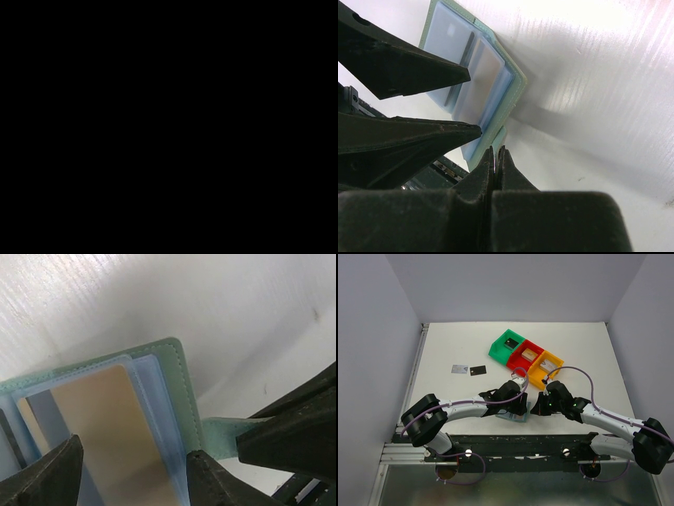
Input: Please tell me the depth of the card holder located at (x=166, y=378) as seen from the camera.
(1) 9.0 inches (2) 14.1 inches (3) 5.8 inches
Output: 3
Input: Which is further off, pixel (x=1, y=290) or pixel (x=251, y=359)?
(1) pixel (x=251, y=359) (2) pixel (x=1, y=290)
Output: 1
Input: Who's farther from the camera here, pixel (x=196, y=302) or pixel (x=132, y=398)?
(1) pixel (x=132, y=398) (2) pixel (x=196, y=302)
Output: 2
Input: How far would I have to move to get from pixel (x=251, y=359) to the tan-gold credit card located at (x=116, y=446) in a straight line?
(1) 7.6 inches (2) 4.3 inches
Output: 2
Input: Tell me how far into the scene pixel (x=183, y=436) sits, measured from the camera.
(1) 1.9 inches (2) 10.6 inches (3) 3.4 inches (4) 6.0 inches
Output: 4
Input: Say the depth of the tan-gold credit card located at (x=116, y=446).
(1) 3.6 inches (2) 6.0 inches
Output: 2
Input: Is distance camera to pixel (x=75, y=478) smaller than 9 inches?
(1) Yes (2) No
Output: 1
